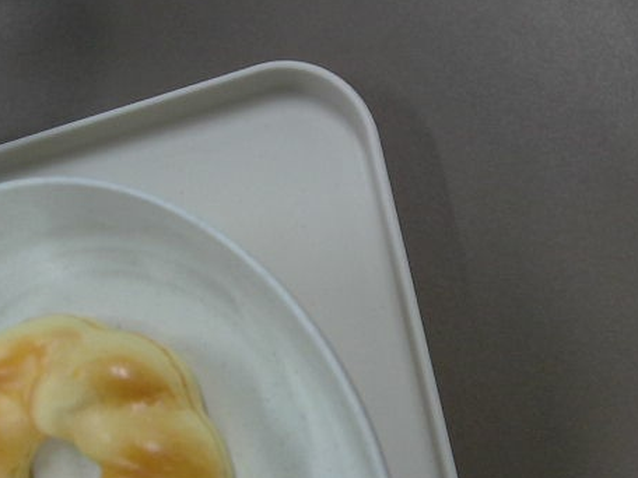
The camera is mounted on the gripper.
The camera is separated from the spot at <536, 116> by 20cm.
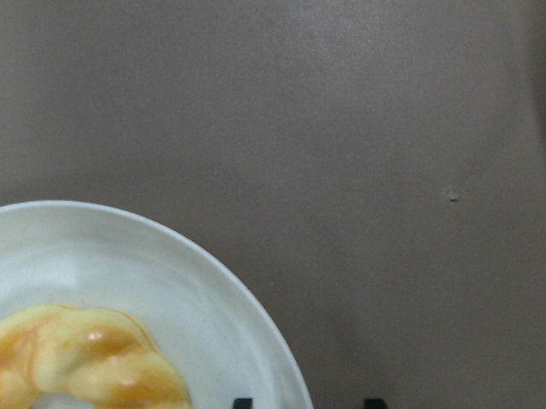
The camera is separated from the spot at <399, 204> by 16cm.
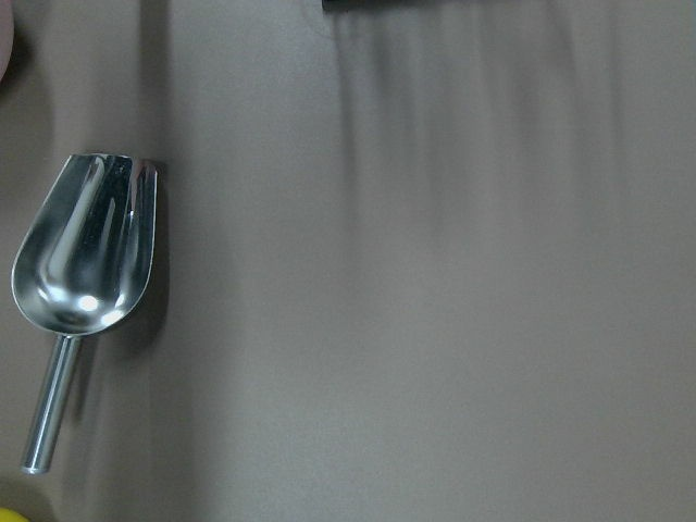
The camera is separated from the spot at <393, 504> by 40cm.
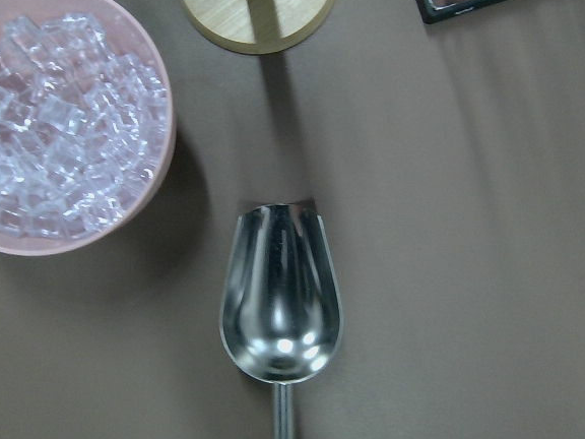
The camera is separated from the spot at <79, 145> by 37cm.
